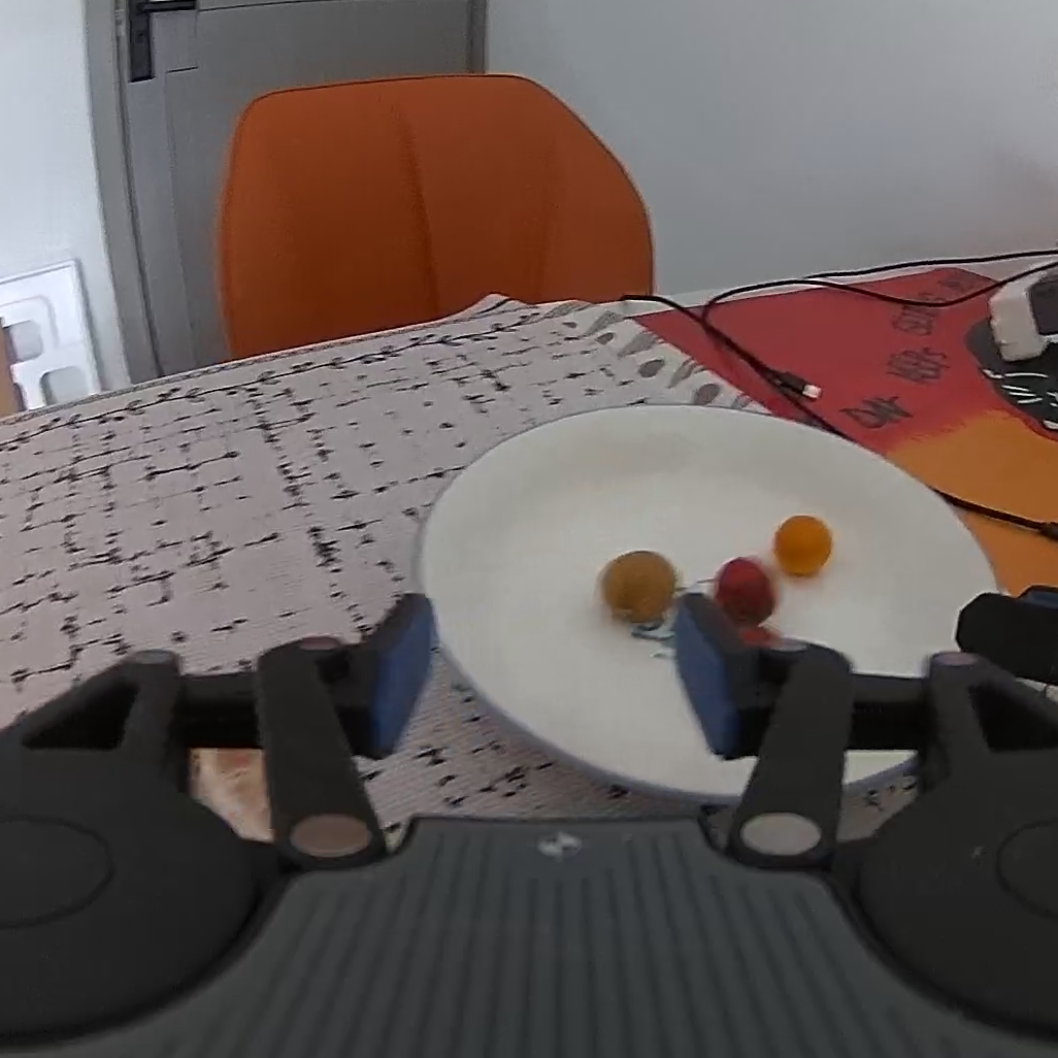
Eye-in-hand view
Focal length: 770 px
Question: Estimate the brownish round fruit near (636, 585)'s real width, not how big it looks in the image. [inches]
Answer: 1.0 inches

